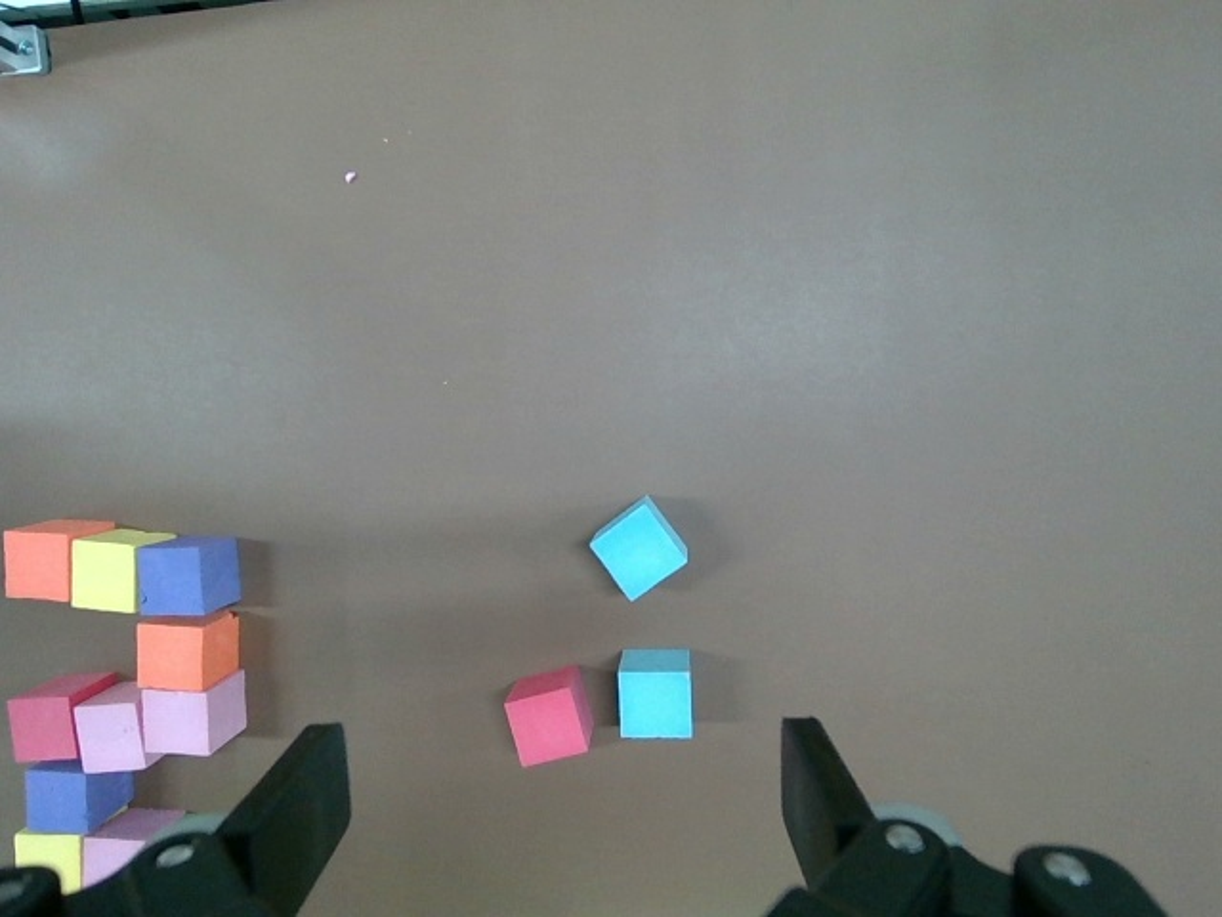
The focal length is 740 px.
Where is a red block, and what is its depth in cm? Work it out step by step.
Pixel: (41, 725)
Edge pixels: (61, 677), (68, 759)
Size in the image = √((68 − 61)² + (759 − 677)²) = 82 px
Actual size ≈ 7.8 cm
Depth = focal length × actual size ÷ size in the image = 740 × 7.8 ÷ 82 = 70.4 cm
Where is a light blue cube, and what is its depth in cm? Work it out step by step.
Pixel: (638, 545)
Edge pixels: (609, 570), (671, 525)
Size in the image = √((671 − 609)² + (570 − 525)²) = 77 px
Actual size ≈ 6.4 cm
Depth = focal length × actual size ÷ size in the image = 740 × 6.4 ÷ 77 = 61.5 cm
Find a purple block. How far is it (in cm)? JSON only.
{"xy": [184, 721], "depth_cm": 66.1}
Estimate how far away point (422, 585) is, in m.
0.693
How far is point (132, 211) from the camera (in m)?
0.686
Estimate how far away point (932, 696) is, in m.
0.664
